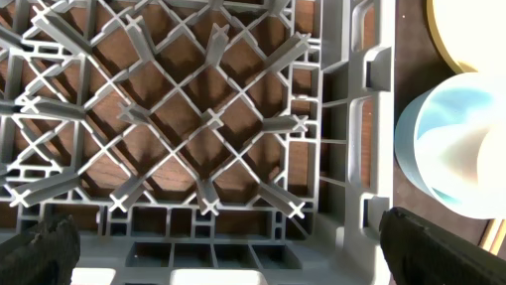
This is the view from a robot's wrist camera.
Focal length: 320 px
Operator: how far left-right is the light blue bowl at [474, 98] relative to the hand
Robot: 223 mm to the right.
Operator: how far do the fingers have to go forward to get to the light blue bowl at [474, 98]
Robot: Approximately 192 mm.
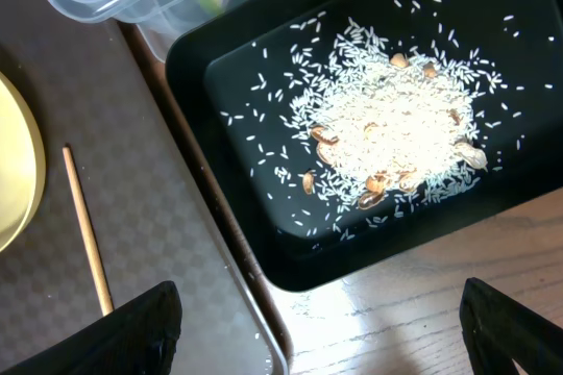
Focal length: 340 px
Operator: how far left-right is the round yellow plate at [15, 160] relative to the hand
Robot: 242 mm to the left.
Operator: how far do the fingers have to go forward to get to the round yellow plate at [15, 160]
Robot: Approximately 180 mm.
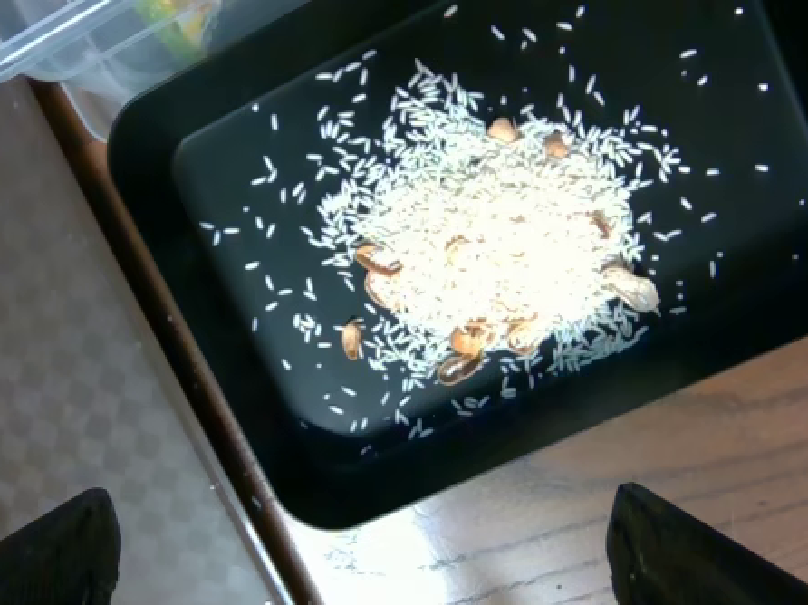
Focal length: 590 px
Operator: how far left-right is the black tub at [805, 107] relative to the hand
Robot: 183 mm to the right.
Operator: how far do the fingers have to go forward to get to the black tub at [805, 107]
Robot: Approximately 181 mm.
